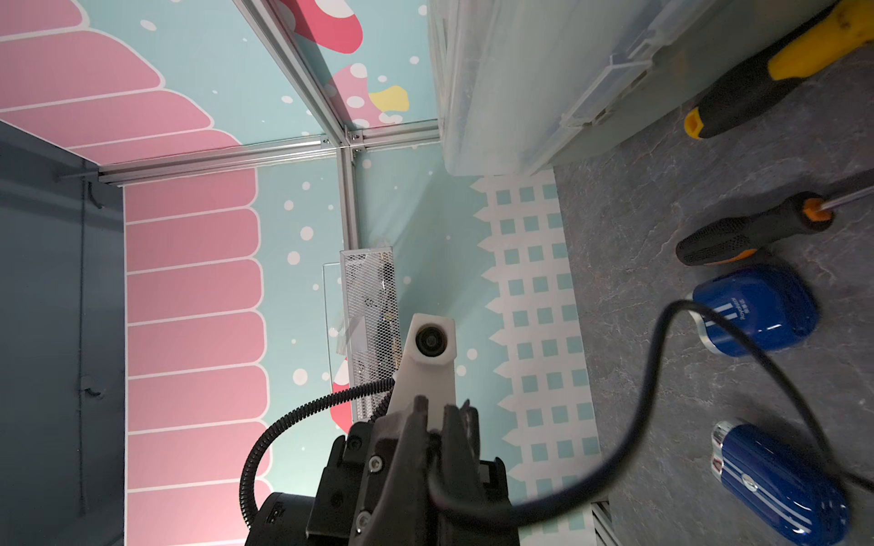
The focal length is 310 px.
[INFO] the blue shaver near [757, 307] ahead of fingertips along the approach axis: 4.5 inches
[INFO] required lateral move for the blue shaver near [757, 307]: Right
